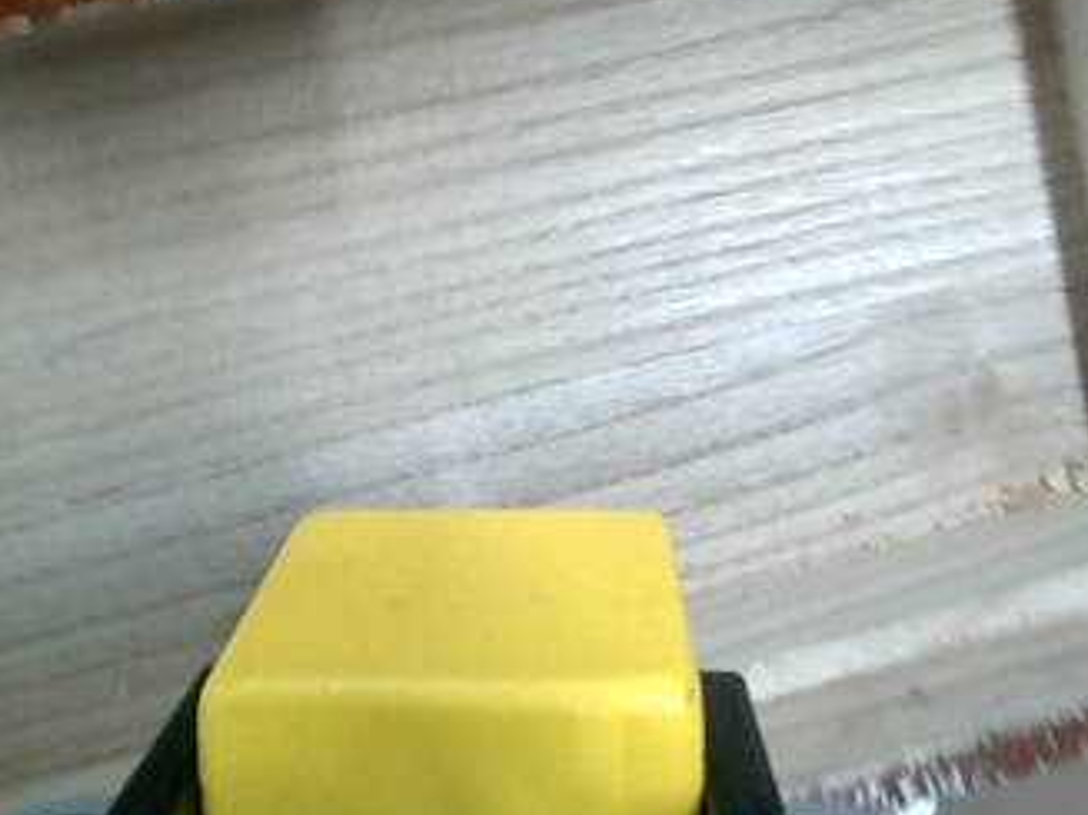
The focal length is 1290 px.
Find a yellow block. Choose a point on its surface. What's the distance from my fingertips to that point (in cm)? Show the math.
Where the fingertips would meet: pixel (479, 743), depth ~ 16.4 cm
Yellow block: pixel (447, 703), depth ~ 12.5 cm
Forward = object depth - fingertip depth = 12.5 - 16.4 = -3.9 cm
Right of the fingertips ~ -0.1 cm
Down from the fingertips ~ -1.8 cm
Total distance = sqrt(forward**2 + right**2 + down**2) = sqrt((-3.9)**2 + (-0.1)**2 + (-1.8)**2) = 4.3 cm
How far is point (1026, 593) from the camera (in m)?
0.26
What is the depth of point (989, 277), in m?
0.29
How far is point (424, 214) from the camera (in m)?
0.27
